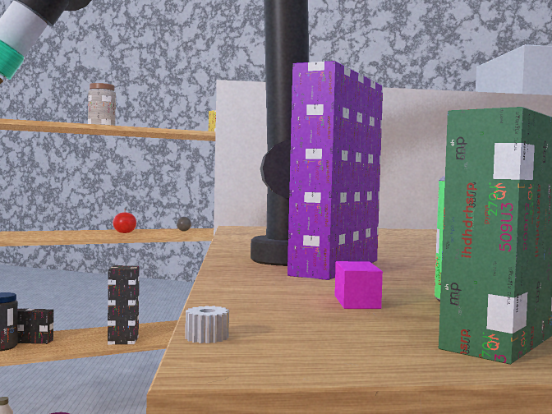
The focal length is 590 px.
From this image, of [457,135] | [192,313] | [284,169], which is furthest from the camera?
[284,169]

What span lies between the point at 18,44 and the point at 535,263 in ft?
2.47

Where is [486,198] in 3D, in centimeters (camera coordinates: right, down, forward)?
(15.2, -0.6, 41.9)

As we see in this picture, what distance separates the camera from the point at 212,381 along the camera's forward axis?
0.37 m

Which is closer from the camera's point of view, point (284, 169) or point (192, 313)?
point (192, 313)

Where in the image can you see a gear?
(207,324)

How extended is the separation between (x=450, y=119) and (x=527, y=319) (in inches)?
6.33

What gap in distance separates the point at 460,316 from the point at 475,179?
103 millimetres

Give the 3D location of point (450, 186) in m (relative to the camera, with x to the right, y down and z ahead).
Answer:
(0.131, -0.015, 0.437)

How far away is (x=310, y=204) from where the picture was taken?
0.75 m

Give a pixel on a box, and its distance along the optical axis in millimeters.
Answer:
[520,229], 411 millimeters

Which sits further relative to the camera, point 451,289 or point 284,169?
point 284,169

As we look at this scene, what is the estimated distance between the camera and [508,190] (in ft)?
1.34

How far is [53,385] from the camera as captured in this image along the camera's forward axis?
7.048 feet

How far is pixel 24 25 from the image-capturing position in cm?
85.6

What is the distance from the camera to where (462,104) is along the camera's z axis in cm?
152.4

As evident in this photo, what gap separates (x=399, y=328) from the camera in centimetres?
51.0

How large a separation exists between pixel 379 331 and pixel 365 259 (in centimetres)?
37.7

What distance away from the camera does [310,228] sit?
75.0 cm
